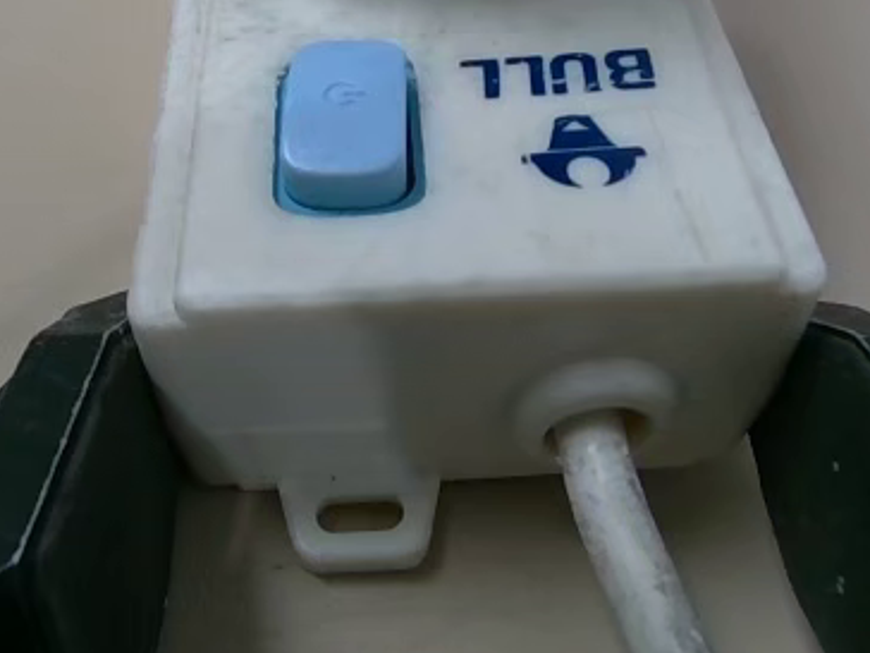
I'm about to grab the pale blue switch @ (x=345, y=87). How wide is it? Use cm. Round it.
Approximately 1 cm.

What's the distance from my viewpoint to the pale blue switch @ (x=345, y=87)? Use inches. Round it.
It's about 3 in away.

